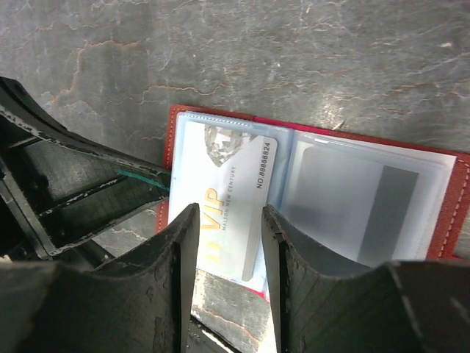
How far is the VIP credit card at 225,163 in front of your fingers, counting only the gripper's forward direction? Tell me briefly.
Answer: Around 24 mm forward.
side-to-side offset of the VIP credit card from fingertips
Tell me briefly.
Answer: 2 mm to the left or so.
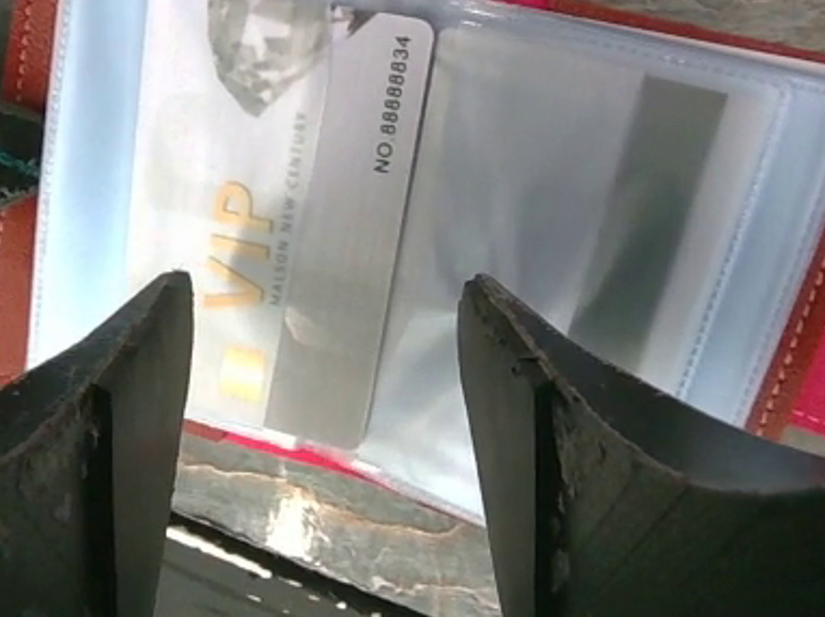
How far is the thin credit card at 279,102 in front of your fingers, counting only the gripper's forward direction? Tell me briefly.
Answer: Around 31 mm forward.
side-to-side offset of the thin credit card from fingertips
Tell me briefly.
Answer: 8 mm to the left or so.
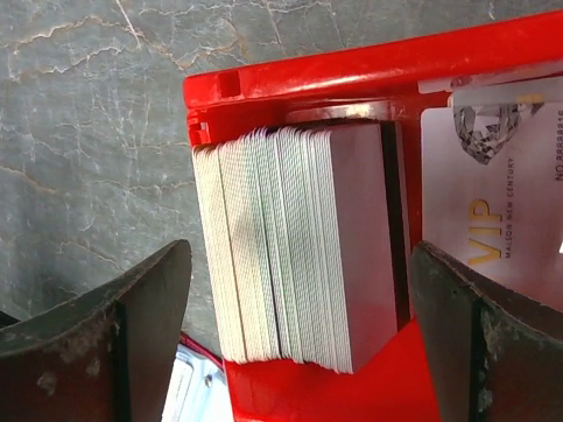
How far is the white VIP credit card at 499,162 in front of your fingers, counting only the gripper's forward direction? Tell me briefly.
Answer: Around 35 mm forward.
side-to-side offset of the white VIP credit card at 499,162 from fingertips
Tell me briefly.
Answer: 75 mm to the right or so.
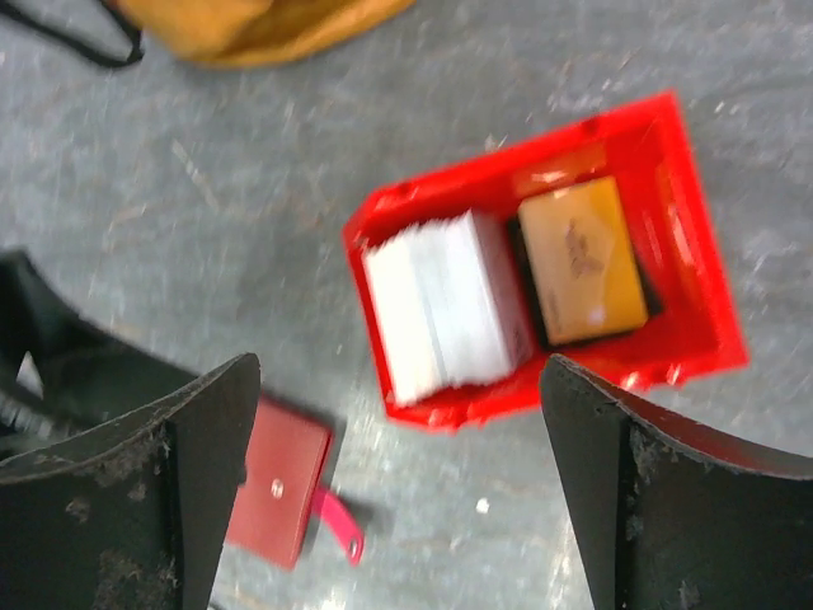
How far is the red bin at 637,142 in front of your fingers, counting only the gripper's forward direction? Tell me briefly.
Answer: Around 118 mm forward.
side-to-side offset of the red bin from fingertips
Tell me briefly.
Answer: 110 mm to the right or so.
